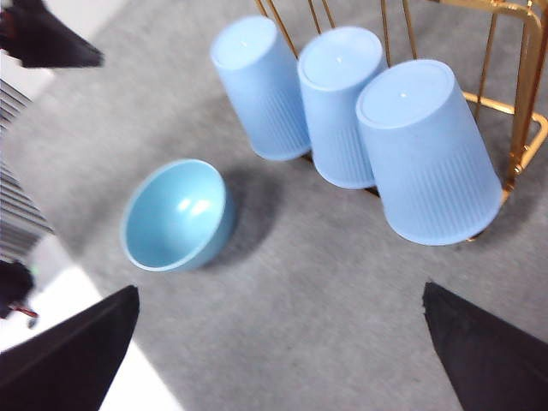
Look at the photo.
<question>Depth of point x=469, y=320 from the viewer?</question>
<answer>around 9.6 cm</answer>
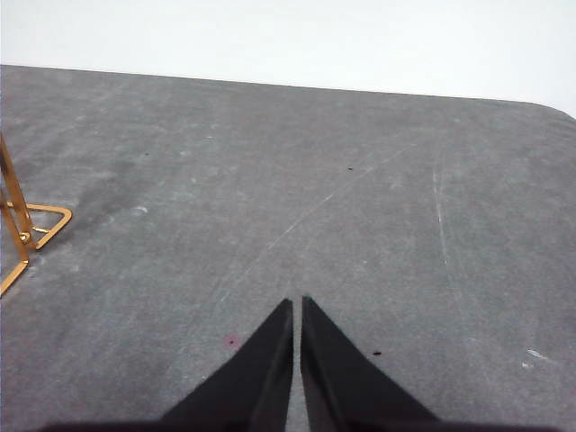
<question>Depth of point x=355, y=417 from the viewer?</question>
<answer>around 6.7 cm</answer>
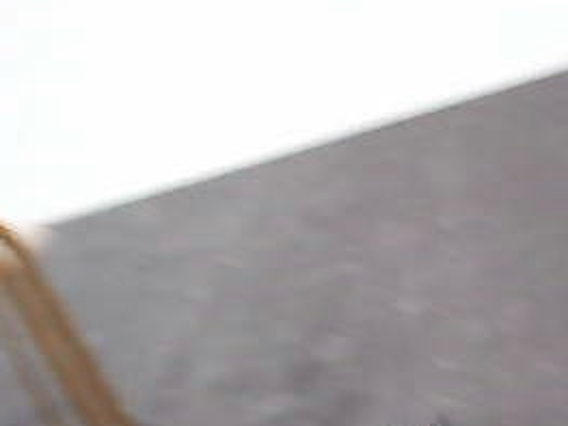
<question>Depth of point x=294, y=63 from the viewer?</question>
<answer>around 73.9 cm</answer>
